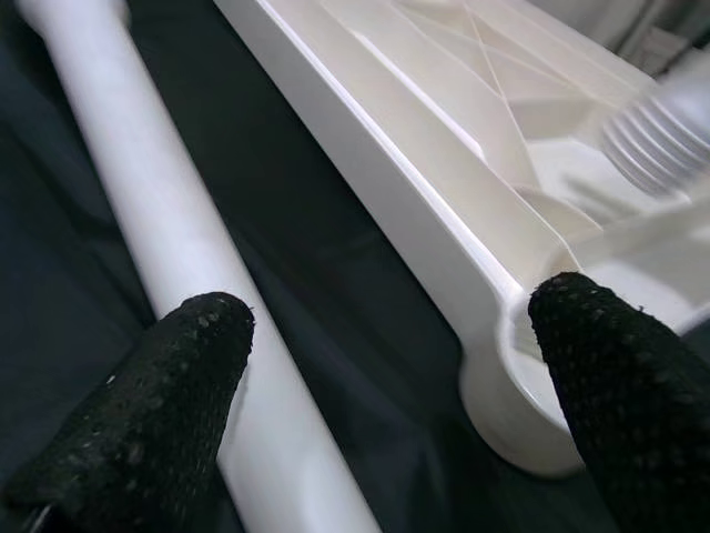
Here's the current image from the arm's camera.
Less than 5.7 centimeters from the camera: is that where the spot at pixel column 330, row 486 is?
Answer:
no
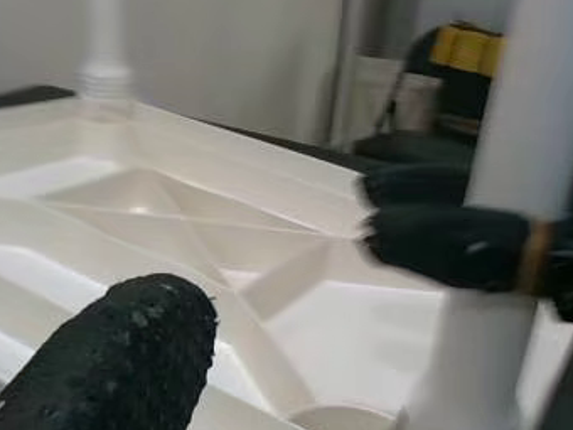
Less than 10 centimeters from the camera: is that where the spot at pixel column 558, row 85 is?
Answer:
no
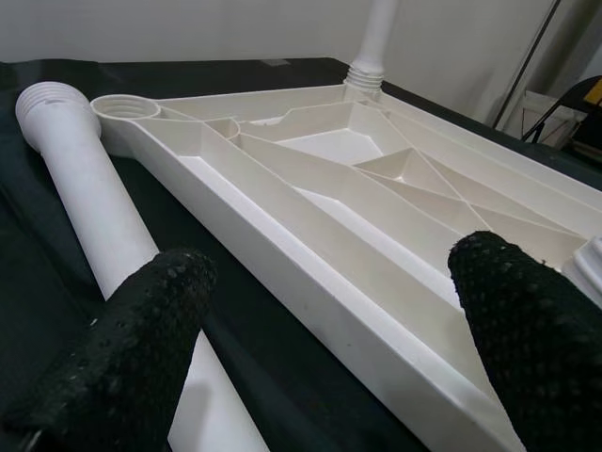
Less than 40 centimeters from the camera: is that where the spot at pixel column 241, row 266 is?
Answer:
yes
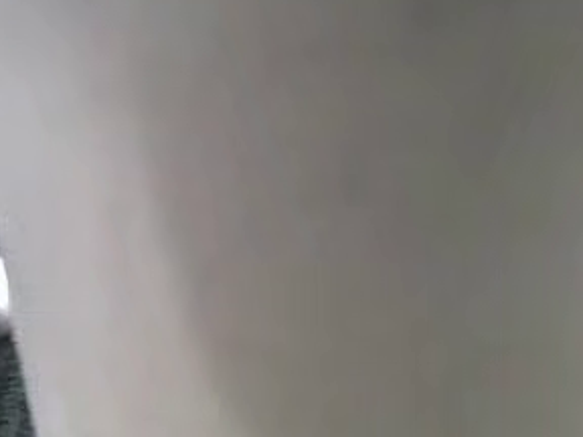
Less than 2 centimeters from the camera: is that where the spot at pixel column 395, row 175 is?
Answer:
no
